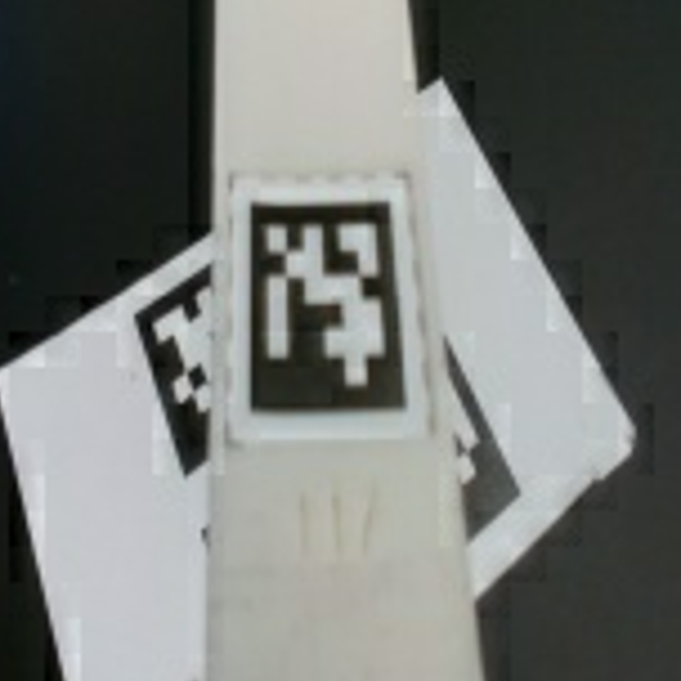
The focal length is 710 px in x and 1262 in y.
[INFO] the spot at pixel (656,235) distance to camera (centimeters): 32
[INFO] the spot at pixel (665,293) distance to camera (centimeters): 31
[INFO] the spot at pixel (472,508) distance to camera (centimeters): 26
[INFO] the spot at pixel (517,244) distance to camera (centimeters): 31
